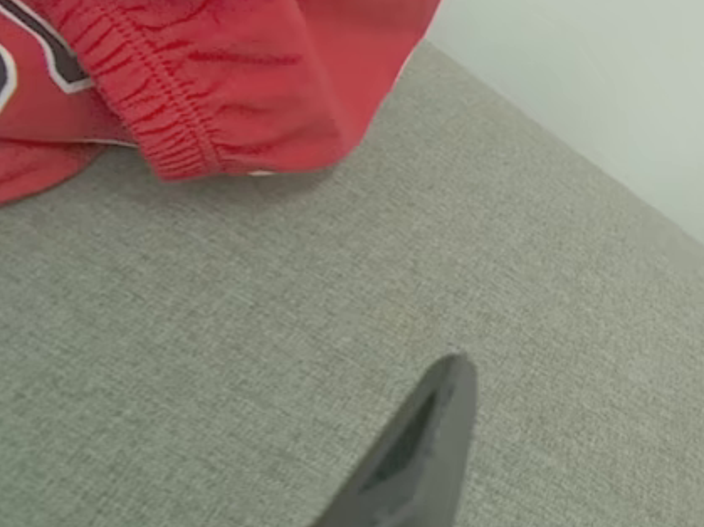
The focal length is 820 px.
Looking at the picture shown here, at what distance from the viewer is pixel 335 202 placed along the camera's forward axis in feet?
0.972

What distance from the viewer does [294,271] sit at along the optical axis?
26.3cm

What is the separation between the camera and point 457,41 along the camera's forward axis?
61.5 cm

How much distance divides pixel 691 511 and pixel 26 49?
0.227 m

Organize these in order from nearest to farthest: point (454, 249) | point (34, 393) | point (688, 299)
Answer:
point (34, 393) < point (454, 249) < point (688, 299)

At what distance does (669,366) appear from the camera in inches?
12.16

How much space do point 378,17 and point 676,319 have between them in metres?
0.176

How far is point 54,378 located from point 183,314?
0.036 meters

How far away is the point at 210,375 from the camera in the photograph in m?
0.224

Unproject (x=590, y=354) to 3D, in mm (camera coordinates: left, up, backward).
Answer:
(-85, -33, -292)

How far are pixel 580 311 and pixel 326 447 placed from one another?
13.2 centimetres

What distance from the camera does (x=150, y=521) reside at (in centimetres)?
19.3

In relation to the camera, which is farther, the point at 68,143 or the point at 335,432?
the point at 68,143

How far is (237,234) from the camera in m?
0.265

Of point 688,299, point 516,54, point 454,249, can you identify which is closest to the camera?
point 454,249

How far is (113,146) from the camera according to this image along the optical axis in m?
0.272

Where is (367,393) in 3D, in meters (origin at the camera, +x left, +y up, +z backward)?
(-0.004, -0.037, -0.238)

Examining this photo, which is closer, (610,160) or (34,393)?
(34,393)

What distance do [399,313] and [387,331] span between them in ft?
0.035

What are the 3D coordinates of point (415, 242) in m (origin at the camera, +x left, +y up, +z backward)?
(-0.022, 0.007, -0.297)

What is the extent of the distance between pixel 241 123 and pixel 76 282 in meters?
0.057

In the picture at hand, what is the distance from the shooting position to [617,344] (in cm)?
30.5

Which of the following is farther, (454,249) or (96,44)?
(454,249)
